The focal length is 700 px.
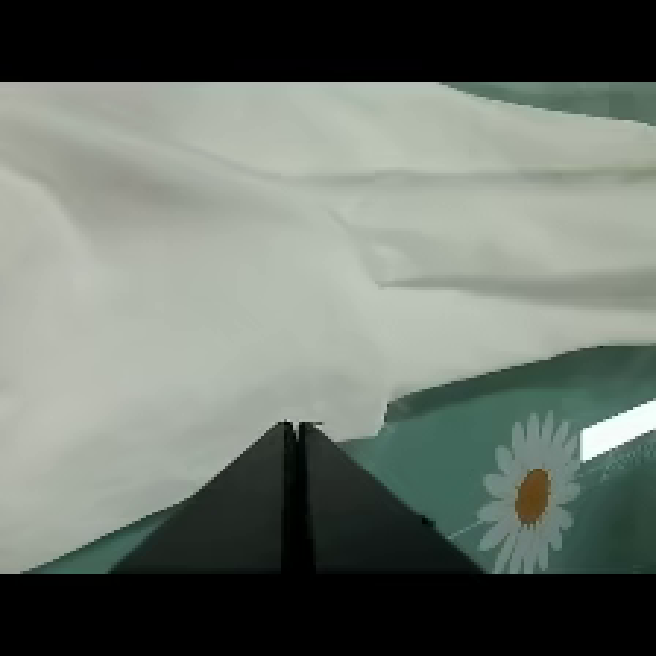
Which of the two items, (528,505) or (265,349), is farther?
(528,505)

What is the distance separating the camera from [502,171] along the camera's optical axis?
1.337 feet

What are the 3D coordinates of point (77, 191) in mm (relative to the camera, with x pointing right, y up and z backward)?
(-81, 53, -251)

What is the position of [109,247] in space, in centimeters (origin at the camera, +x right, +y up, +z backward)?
(-7.3, 3.4, -26.2)

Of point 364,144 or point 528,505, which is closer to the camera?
point 364,144

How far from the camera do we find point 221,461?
305mm

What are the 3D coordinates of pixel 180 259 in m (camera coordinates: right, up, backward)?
(-0.050, 0.032, -0.281)

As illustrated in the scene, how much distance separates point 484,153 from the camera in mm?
396

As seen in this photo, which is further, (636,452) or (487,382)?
(636,452)

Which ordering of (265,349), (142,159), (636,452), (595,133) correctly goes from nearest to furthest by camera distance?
1. (142,159)
2. (265,349)
3. (595,133)
4. (636,452)

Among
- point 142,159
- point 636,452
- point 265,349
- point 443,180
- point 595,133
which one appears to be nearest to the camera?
point 142,159

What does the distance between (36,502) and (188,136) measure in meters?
0.150

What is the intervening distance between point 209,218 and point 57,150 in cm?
6.5

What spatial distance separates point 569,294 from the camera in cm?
47.0

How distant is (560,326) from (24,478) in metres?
0.349

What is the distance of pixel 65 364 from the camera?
0.256 metres

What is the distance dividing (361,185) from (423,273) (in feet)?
0.207

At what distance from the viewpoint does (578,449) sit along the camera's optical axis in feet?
1.652

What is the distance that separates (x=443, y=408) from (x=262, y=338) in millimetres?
138

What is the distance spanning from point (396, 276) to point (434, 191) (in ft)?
0.173

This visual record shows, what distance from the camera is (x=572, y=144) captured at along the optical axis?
0.449 m

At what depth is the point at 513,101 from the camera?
411mm

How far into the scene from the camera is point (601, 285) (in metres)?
0.492
